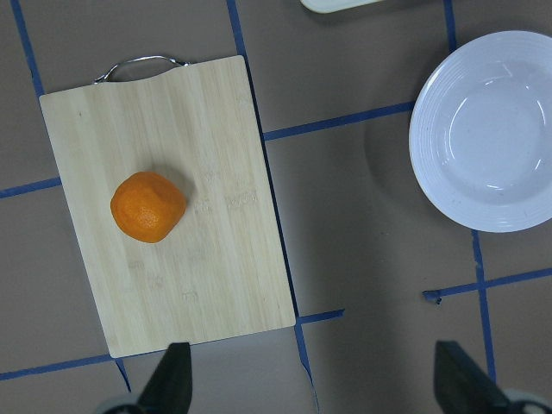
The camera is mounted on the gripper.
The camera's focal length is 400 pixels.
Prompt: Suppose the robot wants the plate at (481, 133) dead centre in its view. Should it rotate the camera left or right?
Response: right

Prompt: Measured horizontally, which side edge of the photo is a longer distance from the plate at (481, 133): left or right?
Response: left

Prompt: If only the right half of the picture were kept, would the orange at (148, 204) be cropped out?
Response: yes

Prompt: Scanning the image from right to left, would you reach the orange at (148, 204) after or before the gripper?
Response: after

